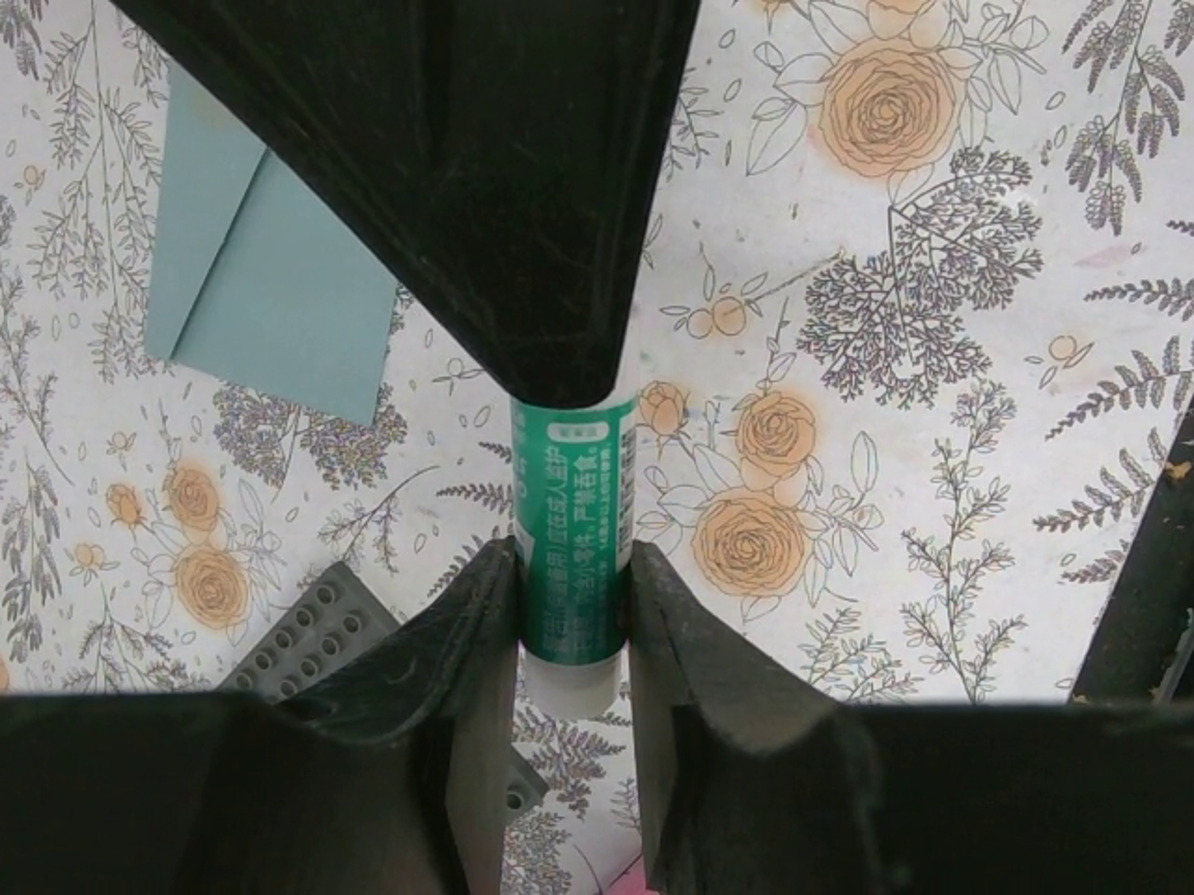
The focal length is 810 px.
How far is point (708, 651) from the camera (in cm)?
9.0
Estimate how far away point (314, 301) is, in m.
0.31
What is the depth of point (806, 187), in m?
0.25
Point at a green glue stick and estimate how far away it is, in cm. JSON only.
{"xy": [573, 442], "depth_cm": 11.5}
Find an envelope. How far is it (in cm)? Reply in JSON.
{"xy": [271, 293], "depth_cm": 31.6}
